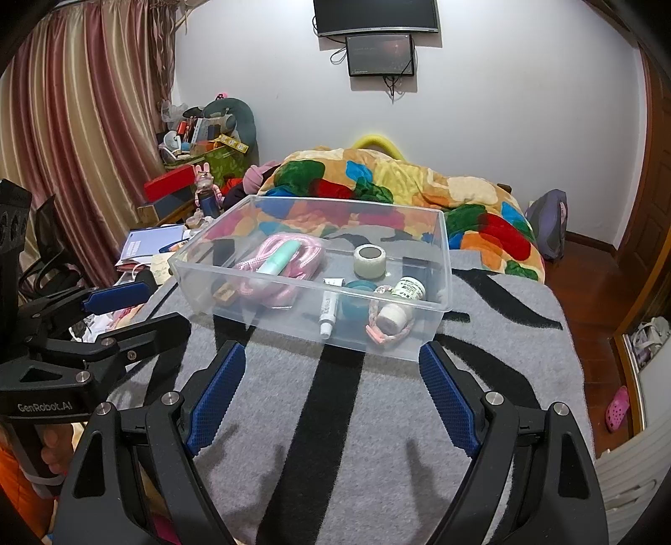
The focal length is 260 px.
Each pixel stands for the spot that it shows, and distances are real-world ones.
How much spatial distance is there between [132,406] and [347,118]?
176.1 cm

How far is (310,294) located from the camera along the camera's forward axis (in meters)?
0.191

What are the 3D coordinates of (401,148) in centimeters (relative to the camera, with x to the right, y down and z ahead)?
(47.3, -84.6, 148.2)

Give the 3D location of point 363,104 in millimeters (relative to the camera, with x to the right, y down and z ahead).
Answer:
(218, -1106, 1364)

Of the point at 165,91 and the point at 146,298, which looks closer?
the point at 146,298

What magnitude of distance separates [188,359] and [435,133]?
1.705 m

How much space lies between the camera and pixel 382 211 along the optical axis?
0.952 feet

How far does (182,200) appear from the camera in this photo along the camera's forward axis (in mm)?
1124

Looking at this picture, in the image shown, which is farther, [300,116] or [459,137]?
[300,116]

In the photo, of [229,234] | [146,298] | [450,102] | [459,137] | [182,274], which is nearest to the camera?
[146,298]

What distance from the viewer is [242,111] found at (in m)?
1.493

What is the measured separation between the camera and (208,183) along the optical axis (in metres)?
1.080

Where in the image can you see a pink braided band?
(380,336)

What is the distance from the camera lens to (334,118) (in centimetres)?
147.7

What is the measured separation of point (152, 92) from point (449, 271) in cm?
229.0

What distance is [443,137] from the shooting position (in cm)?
133.9

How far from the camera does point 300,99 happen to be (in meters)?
1.431

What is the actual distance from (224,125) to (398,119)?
3.875ft
